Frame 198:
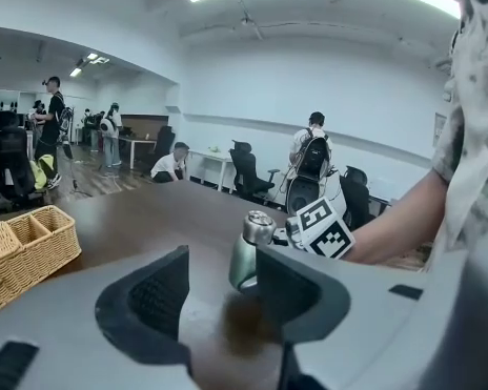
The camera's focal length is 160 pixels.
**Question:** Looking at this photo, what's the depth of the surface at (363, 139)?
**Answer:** It's 7.1 ft away.

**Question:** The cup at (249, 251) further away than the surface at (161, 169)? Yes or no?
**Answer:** no

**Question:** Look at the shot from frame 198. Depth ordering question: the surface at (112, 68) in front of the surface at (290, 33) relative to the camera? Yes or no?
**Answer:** no

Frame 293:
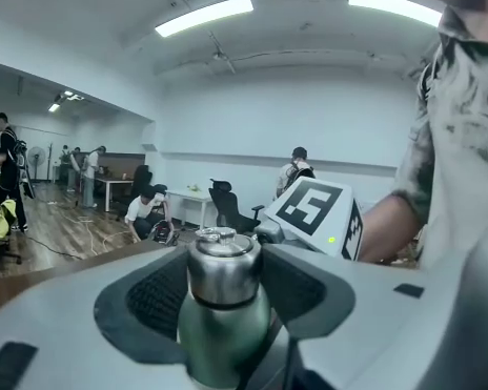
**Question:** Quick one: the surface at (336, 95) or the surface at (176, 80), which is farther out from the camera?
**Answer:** The surface at (176, 80) is farther.

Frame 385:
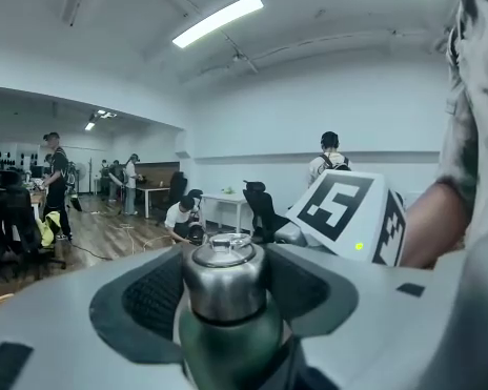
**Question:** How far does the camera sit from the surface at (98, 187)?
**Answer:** I'd estimate 15.2 ft.

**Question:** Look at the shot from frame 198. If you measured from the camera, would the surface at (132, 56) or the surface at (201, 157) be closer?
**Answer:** The surface at (132, 56), it seems.

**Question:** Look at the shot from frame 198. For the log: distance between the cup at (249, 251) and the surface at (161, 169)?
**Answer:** Estimated: 8.6 ft.

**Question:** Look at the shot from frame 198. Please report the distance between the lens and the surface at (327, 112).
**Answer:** 7.3 ft.

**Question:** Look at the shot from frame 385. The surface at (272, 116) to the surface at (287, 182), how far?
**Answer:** 3.7 ft

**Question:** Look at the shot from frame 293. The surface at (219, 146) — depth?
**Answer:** The surface at (219, 146) sits about 8.8 ft away.

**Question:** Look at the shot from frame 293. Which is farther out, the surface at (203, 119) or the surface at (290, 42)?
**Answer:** Farther: the surface at (203, 119)

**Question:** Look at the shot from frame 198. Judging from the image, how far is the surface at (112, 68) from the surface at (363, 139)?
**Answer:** Looks like 23.9 ft.

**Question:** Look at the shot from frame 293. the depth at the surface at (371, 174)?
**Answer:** 7.3 ft, roughly.

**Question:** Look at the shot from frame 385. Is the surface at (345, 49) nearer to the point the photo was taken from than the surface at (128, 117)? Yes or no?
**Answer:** yes

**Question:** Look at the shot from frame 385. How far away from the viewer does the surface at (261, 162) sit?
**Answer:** Looks like 9.0 ft.

